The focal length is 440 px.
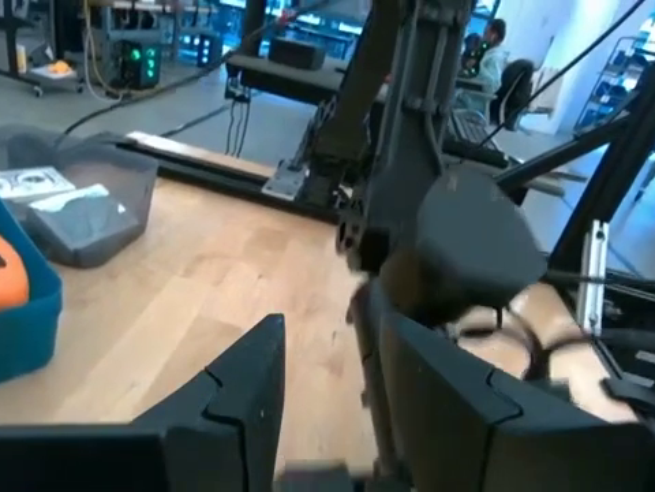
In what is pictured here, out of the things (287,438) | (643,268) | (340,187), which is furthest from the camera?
(643,268)

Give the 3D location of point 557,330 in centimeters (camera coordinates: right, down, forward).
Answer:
(27.1, 10.0, 54.7)

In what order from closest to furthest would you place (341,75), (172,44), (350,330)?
(350,330), (341,75), (172,44)

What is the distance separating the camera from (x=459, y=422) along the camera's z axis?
2.70 inches

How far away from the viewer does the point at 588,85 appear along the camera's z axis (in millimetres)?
4533

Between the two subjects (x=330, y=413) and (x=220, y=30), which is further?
(x=220, y=30)

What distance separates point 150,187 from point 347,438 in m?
0.331

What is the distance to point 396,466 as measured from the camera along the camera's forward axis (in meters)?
0.223

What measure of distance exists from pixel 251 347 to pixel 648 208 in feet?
17.428

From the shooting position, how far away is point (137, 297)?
40.4 centimetres

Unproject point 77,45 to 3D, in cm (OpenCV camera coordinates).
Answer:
(-239.9, -191.8, 401.9)

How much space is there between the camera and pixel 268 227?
1.966 ft

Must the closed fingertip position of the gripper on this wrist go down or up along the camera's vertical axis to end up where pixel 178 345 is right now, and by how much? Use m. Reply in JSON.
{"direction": "down", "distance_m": 0.064}

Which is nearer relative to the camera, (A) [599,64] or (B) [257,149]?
(B) [257,149]

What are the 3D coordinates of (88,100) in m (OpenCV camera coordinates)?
(-2.111, -1.282, 3.710)

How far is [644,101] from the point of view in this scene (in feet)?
1.785

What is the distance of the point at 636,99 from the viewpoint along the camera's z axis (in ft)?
1.800

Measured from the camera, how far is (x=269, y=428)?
0.253ft

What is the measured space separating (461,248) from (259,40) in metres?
0.986

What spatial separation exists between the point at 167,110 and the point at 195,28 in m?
2.132

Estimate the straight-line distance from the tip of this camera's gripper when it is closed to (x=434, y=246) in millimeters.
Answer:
113

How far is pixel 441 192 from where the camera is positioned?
0.755 ft

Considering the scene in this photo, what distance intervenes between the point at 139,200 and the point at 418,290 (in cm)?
34.7

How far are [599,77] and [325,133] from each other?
15.828ft

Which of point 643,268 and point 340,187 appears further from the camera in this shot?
point 643,268

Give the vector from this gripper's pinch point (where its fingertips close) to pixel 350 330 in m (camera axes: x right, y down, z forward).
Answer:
(0.021, 0.063, 0.332)

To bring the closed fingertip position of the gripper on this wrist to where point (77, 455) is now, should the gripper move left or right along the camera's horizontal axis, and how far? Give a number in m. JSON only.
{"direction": "left", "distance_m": 0.020}
